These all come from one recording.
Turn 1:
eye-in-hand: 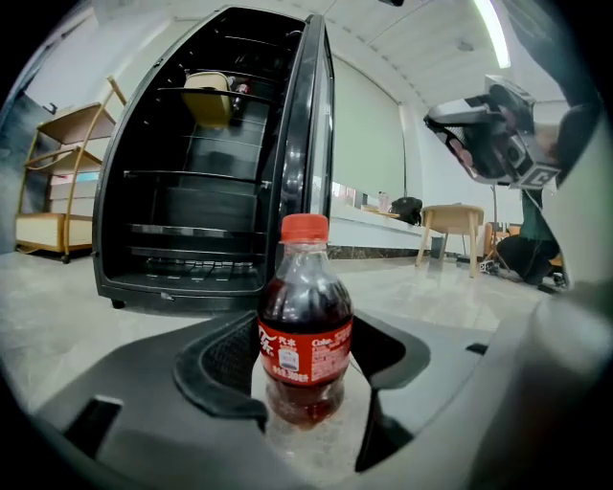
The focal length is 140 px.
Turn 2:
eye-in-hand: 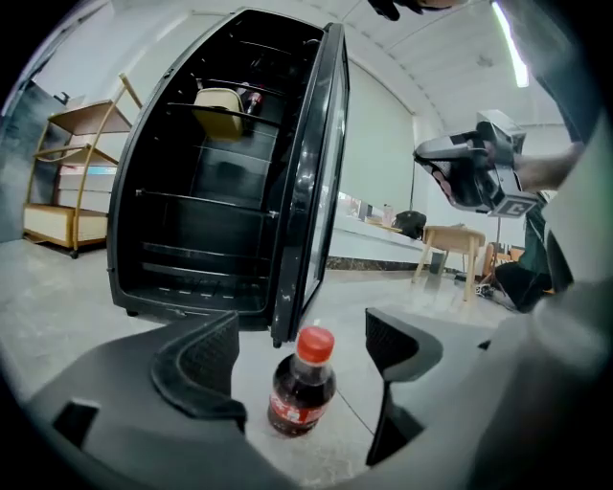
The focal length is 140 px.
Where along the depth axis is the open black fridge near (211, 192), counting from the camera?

It's 0.471 m away.

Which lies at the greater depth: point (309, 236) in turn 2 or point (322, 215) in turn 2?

I think point (322, 215) in turn 2.

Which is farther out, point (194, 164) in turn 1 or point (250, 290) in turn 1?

point (194, 164) in turn 1

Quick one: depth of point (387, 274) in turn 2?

Somewhere near 1.164 m.

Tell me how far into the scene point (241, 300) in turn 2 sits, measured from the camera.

It's roughly 0.305 m from the lens.

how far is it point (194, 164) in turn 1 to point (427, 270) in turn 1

Somewhere around 1.389 m.

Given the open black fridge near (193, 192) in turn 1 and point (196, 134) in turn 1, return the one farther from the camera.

Point (196, 134) in turn 1 sits farther back.

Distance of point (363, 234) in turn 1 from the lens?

Depth: 1.092 m.

